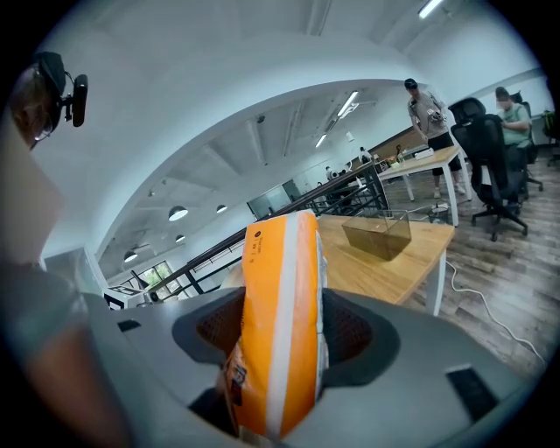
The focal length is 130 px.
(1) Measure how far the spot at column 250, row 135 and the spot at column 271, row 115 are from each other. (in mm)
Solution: It comes to 990 mm.
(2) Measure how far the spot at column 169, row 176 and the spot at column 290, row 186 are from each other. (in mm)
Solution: It comes to 5426 mm.
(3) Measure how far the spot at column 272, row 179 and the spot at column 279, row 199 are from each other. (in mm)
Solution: It comes to 1121 mm.
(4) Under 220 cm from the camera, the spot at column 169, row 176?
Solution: no
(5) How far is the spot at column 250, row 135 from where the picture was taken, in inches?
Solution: It's 154 in away.
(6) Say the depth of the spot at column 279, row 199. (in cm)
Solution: Maybe 725 cm.
